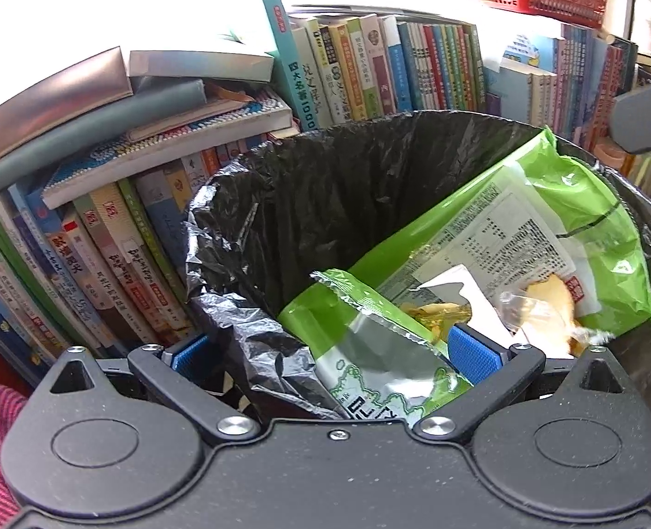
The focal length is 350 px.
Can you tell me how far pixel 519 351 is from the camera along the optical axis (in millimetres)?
90

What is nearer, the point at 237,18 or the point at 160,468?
the point at 160,468

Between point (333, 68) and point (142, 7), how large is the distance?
0.30 metres

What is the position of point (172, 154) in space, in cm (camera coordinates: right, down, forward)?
(-10.6, -7.4, 21.3)

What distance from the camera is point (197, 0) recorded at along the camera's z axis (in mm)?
331

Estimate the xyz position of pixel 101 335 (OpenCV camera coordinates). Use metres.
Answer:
(-0.222, 0.073, 0.286)

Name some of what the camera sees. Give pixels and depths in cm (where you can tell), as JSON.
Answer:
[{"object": "white paper scrap", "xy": [457, 288], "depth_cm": 21.1}, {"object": "clear wrapper", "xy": [520, 307]}, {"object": "black bag", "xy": [341, 167], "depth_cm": 23.7}, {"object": "silver-and-green snack wrapper", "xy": [378, 358], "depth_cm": 19.6}, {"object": "large green packet", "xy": [586, 209], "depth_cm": 17.1}]

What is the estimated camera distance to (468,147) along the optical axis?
235 millimetres

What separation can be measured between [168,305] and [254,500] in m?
0.29

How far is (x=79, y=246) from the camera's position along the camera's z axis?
229mm

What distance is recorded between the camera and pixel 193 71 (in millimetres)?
189

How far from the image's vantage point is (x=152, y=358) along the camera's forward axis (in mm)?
85

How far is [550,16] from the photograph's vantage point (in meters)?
0.27

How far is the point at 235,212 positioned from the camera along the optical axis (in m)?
0.17

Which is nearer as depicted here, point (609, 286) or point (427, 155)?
point (609, 286)

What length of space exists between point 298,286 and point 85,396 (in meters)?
0.18

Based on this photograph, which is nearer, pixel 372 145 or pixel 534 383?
pixel 534 383

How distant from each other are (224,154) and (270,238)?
0.08m
